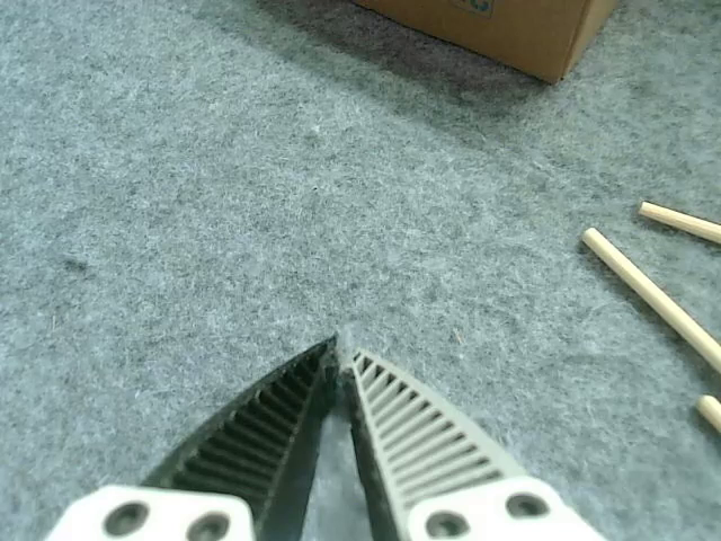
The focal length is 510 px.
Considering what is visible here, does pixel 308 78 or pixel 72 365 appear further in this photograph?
pixel 308 78

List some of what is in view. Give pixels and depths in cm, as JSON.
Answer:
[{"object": "cardboard box", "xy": [506, 29], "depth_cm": 19.5}]

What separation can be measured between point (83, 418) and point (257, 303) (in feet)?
0.219

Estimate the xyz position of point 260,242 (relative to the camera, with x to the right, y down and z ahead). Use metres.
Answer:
(-0.037, -0.010, 0.188)

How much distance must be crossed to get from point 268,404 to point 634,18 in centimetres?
21.9

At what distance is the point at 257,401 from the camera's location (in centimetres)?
10.6

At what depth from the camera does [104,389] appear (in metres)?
0.171

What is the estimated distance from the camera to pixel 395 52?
0.721ft

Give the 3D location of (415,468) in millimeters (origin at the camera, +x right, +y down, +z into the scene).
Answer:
(9, 34, 89)

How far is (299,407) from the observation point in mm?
110

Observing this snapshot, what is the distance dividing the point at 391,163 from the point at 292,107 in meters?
0.051

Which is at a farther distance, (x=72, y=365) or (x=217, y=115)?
(x=217, y=115)

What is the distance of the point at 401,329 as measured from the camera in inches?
6.68

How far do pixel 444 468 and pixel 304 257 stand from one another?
0.360 feet

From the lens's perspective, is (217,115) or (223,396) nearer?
(223,396)

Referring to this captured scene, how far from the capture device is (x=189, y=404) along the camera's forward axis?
0.167 metres

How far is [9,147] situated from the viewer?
0.716 ft

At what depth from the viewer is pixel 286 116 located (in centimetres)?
21.1
